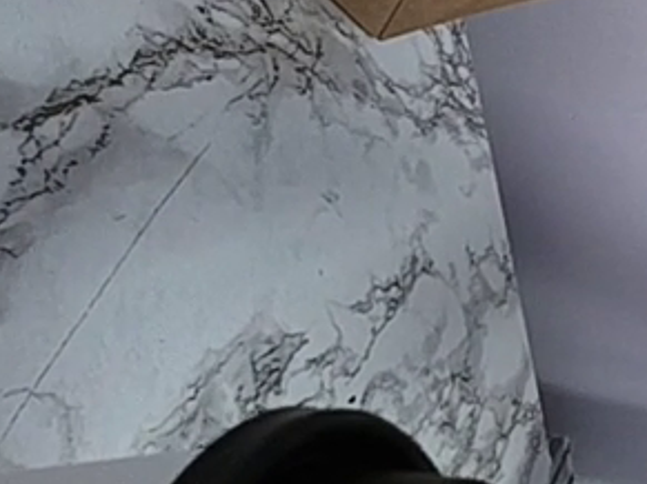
How far off is point <596, 365> from whoever took this picture, in mm? No need to be exact. Number only. -> 602
Say which is more distant from the camera: point <608, 311> or point <347, 232>. -> point <608, 311>
Work out which of point <336, 471> and point <265, 9> is closer to the camera. -> point <336, 471>
Distance of point <30, 436> from camera < 100 mm? -> Nope
